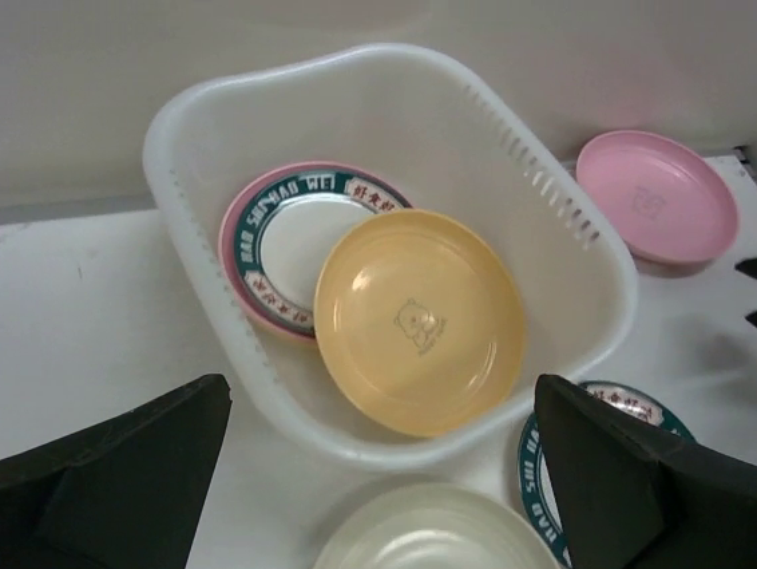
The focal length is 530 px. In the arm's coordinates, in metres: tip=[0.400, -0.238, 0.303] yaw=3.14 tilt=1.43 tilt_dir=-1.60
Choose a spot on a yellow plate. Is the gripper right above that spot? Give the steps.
Yellow plate: at (419, 311)
Spot straight below the gripper: (345, 543)
Gap right in the picture: about 0.054 m
Gap up in the picture: about 0.187 m
Picture right, in the arm's axes = (cos(yaw), sin(yaw)) = (cos(3.14), sin(3.14)) = (-1.000, 0.002)
Picture up, in the arm's axes = (-sin(yaw), cos(yaw)) = (-0.002, -1.000)
Move = gap right * picture right + gap up * picture up = 0.054 * (-1.000, 0.002) + 0.187 * (-0.002, -1.000) = (-0.054, -0.187) m
Goal = tip + move = (0.400, -0.238) + (-0.054, -0.187) = (0.346, -0.425) m
Length of the move = sqrt((-0.054)^2 + (-0.187)^2) = 0.195 m
Lined up (within 0.02 m)? 0.195 >= 0.02, so no
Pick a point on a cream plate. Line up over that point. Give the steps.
Cream plate: at (434, 562)
Spot straight below the gripper: (345, 543)
Gap right in the picture: about 0.068 m
Gap up in the picture: about -0.012 m
Picture right, in the arm's axes = (cos(yaw), sin(yaw)) = (cos(3.14), sin(3.14)) = (-1.000, 0.002)
Picture up, in the arm's axes = (-sin(yaw), cos(yaw)) = (-0.002, -1.000)
Move = gap right * picture right + gap up * picture up = 0.068 * (-1.000, 0.002) + (-0.012) * (-0.002, -1.000) = (-0.068, 0.012) m
Goal = tip + move = (0.400, -0.238) + (-0.068, 0.012) = (0.332, -0.226) m
Length of the move = sqrt((-0.068)^2 + 0.012^2) = 0.069 m
Lined up before moving (within 0.02 m)? 0.069 >= 0.02, so no
